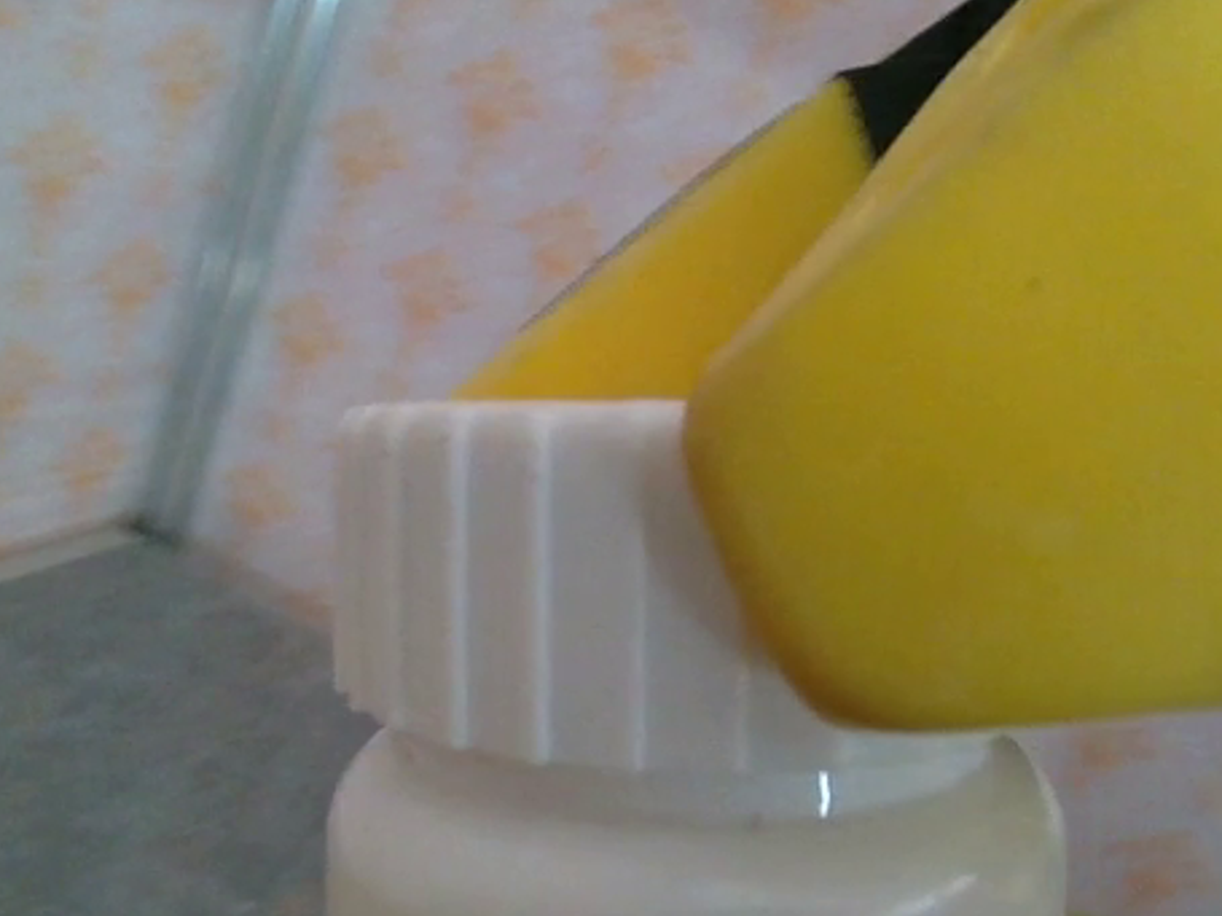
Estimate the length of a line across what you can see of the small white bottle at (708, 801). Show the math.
Physical span ≈ 4.4 cm
Edges: (334, 801), (1054, 801)
Apparent span = 1054 - 334 = 720 px
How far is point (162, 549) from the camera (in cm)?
68.3
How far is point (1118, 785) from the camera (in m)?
0.631
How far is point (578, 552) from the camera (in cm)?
5.2
